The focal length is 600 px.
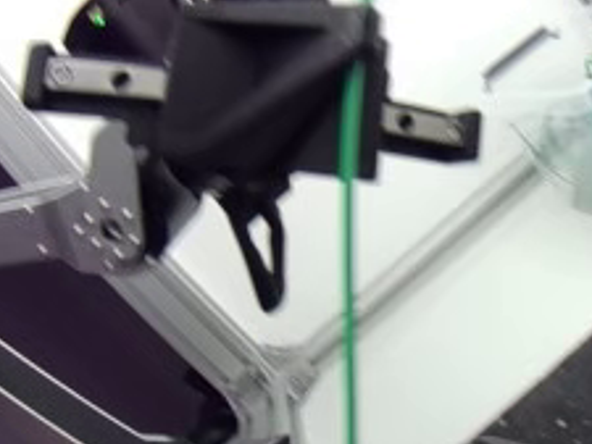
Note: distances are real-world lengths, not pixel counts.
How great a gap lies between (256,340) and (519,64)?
19.99 inches

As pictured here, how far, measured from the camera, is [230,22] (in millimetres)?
162

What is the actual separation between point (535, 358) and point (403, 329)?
0.837 feet

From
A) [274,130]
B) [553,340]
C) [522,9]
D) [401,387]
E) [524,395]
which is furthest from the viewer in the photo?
[522,9]

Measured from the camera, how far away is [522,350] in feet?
1.659

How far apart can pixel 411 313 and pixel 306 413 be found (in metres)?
0.185

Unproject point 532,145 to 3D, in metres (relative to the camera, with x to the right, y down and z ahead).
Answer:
(0.248, -0.086, 0.599)

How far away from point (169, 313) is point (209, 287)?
0.244 ft

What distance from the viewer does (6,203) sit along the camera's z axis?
0.326 m

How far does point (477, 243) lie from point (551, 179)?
0.159 meters

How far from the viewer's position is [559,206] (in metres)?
0.675

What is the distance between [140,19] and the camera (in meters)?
0.263

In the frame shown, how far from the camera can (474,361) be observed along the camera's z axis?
55.0cm

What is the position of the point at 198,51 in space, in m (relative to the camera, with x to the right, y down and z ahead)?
(-0.030, -0.051, 0.172)

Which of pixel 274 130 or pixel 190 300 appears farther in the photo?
pixel 190 300

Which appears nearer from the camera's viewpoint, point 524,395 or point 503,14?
point 524,395

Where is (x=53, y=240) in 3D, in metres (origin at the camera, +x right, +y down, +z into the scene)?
(-0.134, 0.007, 0.312)

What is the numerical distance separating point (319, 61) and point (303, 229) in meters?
0.689

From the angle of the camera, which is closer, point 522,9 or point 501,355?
point 501,355

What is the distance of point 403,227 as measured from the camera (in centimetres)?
81.7

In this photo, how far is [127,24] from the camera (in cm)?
26.4

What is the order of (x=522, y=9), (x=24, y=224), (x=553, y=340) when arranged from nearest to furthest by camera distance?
(x=24, y=224) → (x=553, y=340) → (x=522, y=9)

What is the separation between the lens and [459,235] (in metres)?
0.785
